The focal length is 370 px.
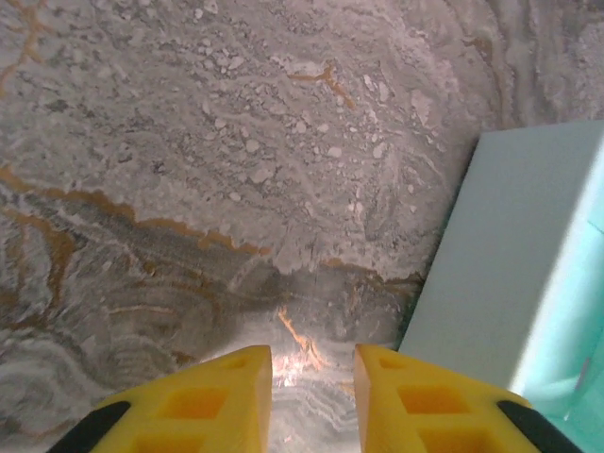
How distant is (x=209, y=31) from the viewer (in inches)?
3.30

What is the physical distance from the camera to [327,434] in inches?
4.90

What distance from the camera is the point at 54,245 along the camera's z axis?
78 millimetres

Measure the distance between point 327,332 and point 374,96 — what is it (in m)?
0.07

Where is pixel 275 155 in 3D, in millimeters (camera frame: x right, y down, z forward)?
(-8, -19, 97)

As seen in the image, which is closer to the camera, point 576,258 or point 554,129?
point 554,129

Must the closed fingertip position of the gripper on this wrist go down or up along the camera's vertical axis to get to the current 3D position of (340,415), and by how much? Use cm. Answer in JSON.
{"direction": "down", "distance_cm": 2.9}

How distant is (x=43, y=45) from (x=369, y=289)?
10.3 cm

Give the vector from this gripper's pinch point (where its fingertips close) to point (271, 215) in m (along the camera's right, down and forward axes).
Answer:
(-0.011, -0.038, 0.007)

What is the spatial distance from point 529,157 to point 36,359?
0.14 m

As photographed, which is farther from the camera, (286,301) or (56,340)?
(286,301)

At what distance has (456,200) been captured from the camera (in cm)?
13.2

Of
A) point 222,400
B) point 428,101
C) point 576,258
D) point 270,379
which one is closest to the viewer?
point 222,400

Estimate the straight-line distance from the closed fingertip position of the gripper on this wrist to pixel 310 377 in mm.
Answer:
27

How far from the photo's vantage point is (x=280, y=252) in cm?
10.3

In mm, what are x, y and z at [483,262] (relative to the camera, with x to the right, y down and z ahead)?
(54, 11, 113)

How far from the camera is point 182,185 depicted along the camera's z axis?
0.287 ft

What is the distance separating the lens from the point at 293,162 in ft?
0.33

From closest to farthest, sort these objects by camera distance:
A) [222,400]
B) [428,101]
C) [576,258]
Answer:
[222,400]
[428,101]
[576,258]

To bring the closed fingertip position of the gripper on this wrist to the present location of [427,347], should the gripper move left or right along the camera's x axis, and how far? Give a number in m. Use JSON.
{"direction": "right", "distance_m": 0.038}

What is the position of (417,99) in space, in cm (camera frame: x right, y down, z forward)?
(3.5, -4.0, 11.6)

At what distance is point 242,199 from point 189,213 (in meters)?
0.01

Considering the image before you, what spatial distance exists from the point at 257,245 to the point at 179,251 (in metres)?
0.02

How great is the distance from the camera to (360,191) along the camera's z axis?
0.367ft

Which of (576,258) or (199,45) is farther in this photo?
(576,258)

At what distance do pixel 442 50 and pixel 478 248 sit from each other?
6.4cm

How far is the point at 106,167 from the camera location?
79mm
